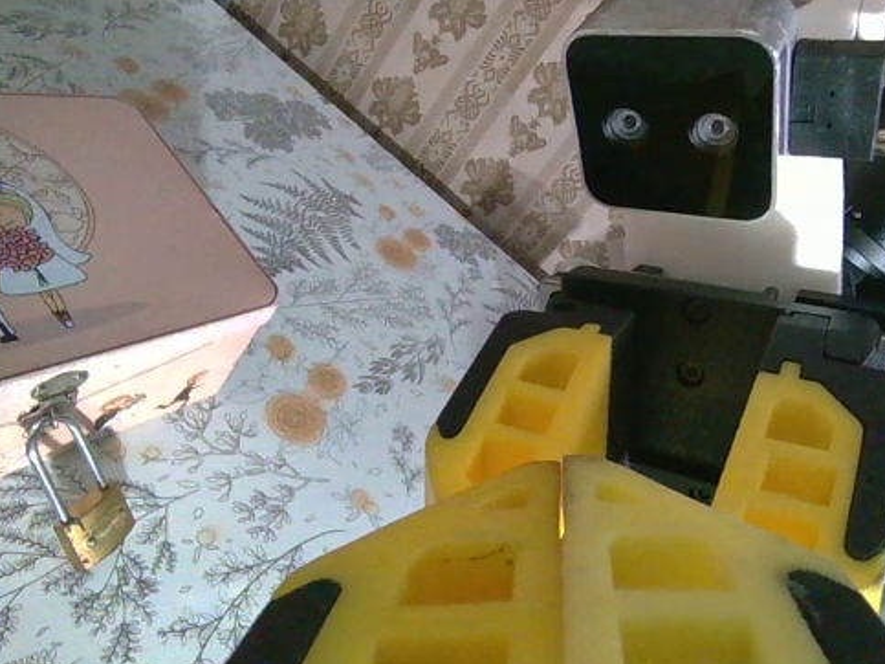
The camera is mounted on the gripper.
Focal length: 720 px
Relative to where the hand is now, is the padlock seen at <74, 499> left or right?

Left!

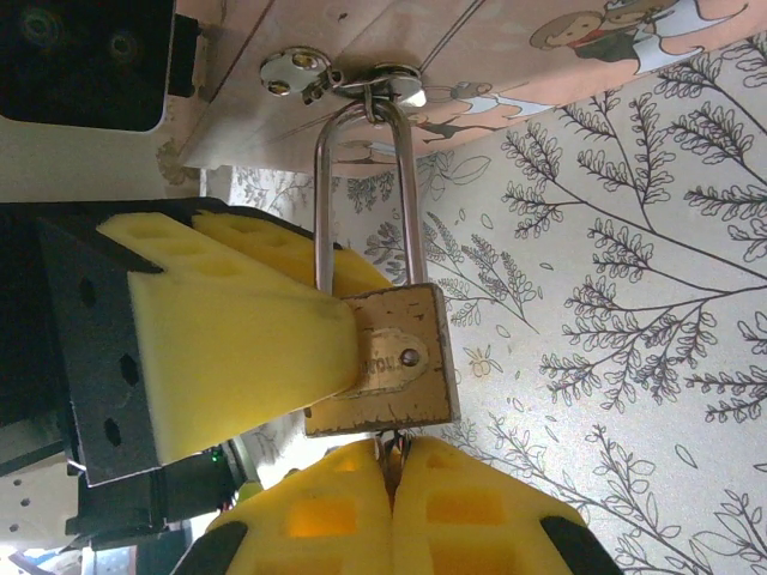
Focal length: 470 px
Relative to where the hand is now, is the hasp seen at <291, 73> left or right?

Left!

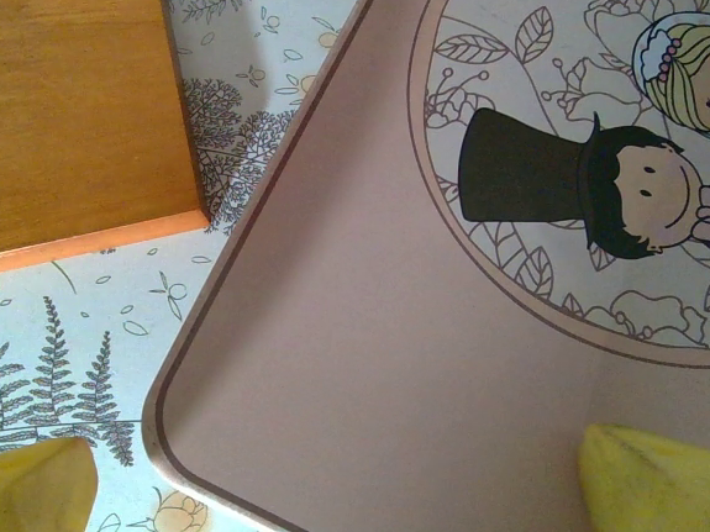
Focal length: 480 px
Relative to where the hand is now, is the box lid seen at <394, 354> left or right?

Right!

